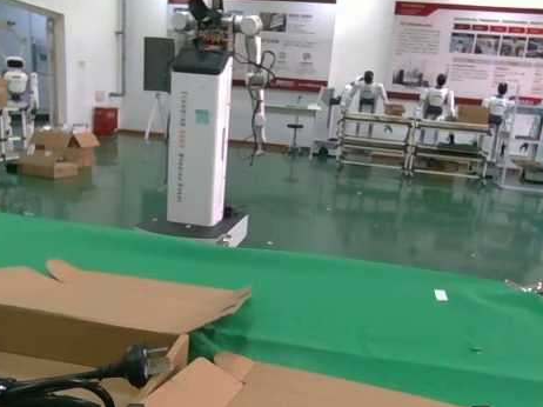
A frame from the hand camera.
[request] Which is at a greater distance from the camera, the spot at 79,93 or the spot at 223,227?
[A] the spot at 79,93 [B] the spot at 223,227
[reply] A
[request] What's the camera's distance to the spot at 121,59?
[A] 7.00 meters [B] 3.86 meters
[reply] A
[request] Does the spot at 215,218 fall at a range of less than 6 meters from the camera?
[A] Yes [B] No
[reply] A
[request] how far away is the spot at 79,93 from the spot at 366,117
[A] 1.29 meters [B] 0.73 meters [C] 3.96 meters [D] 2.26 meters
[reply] C
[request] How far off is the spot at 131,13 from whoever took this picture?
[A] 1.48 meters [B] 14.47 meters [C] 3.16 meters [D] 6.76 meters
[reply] D
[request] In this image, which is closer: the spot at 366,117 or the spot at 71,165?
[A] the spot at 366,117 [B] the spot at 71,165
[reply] B
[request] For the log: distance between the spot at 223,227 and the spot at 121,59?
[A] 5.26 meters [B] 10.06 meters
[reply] A
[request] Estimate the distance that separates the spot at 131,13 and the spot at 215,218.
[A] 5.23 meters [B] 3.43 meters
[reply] A
